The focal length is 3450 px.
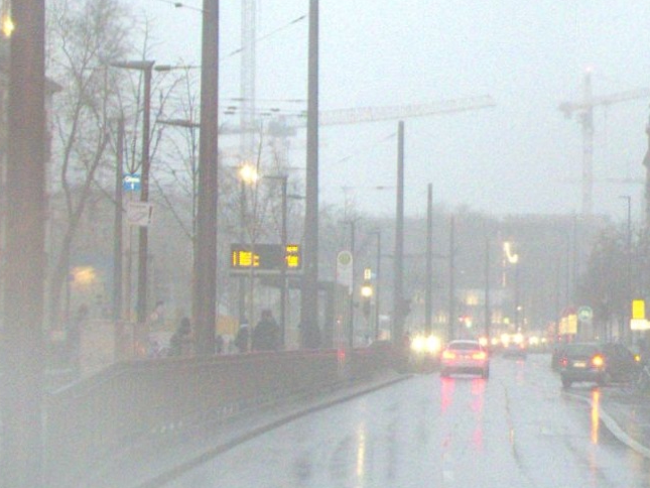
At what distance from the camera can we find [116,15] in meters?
18.0

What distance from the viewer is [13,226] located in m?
17.8

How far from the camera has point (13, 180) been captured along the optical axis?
17.8m

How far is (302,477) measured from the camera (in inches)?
702
